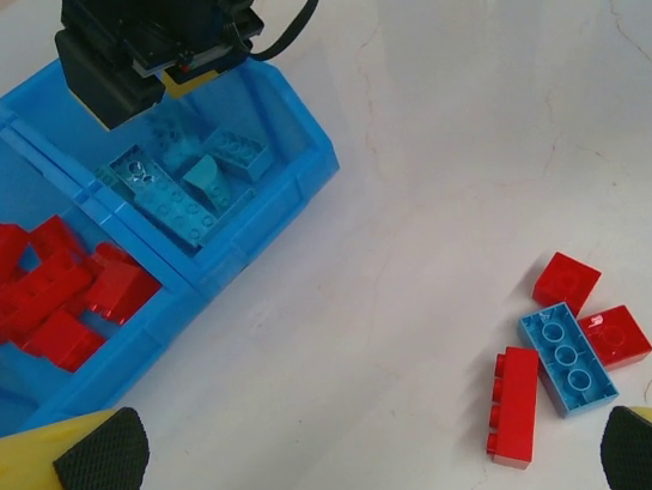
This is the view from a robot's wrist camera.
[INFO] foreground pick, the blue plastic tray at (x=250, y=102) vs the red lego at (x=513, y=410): The red lego
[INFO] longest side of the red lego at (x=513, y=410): 2.6 inches
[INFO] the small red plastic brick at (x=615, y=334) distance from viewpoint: 11.2 inches
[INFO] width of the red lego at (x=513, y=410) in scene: 0.9 inches
